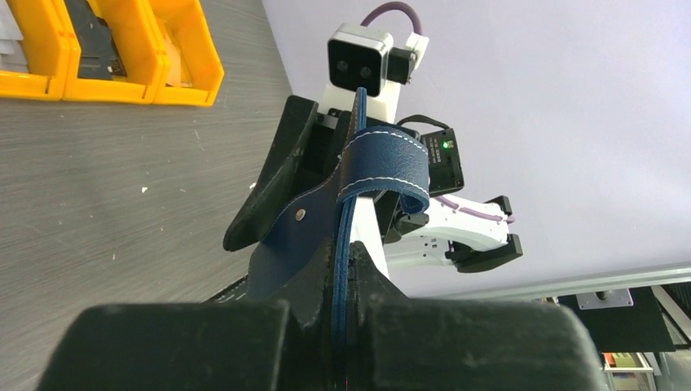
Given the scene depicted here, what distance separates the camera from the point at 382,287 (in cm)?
8.8

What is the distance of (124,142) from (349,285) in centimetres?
52.8

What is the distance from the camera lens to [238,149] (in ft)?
2.312

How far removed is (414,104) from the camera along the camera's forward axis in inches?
33.60

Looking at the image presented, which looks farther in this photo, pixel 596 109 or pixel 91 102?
pixel 596 109

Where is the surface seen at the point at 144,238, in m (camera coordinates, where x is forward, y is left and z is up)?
(0.489, 0.280, -0.057)

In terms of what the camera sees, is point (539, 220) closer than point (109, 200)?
No

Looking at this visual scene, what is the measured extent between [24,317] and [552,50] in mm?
945

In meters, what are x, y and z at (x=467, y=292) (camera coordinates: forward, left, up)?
(0.908, -0.315, -0.246)

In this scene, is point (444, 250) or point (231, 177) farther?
point (231, 177)

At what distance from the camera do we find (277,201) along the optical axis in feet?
0.745

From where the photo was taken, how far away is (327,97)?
0.894 feet

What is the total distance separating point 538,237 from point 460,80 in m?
0.406

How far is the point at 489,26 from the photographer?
0.756 m

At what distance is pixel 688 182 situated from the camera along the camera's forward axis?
69.2 cm

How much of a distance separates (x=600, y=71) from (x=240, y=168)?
74.8cm

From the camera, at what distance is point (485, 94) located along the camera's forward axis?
78.9 centimetres
